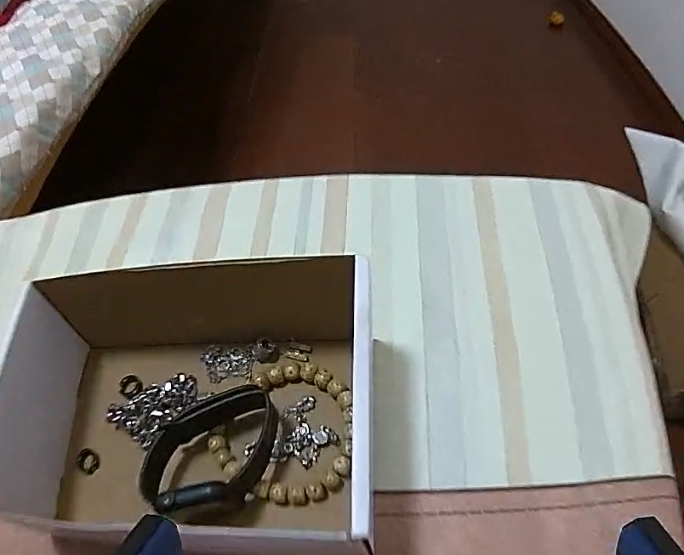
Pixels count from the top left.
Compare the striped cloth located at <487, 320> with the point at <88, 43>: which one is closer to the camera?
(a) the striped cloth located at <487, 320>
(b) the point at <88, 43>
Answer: (a) the striped cloth located at <487, 320>
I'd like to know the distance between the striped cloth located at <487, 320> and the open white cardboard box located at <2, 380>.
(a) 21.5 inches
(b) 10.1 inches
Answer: (b) 10.1 inches
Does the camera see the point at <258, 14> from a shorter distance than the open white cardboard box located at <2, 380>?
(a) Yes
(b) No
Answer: (b) No
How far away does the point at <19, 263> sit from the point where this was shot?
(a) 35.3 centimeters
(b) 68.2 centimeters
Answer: (a) 35.3 centimeters
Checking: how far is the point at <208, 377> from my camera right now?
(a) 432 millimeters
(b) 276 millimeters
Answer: (b) 276 millimeters
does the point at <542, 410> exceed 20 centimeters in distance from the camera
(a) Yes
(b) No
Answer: (a) Yes
